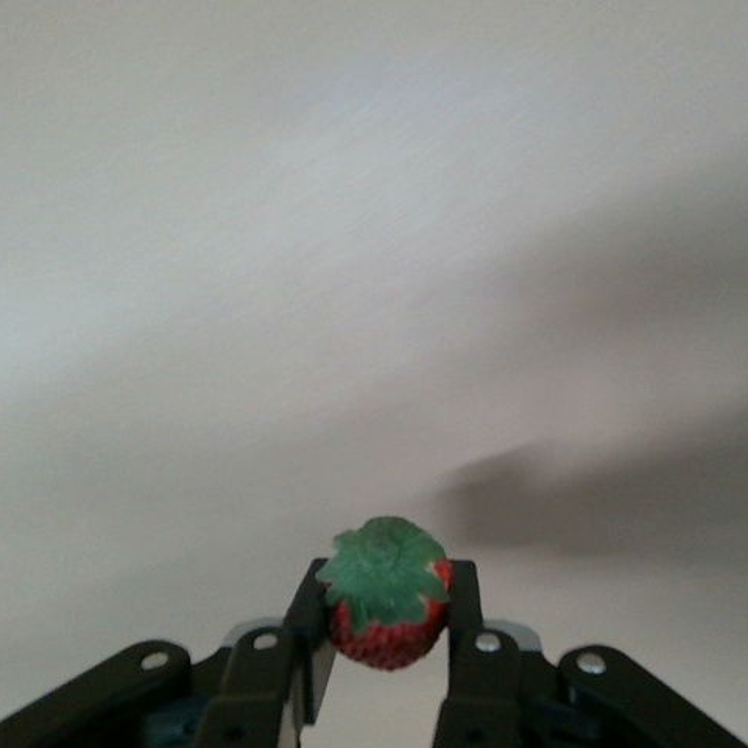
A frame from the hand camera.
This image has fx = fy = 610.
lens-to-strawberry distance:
13.5 centimeters
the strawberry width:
2.8 centimeters
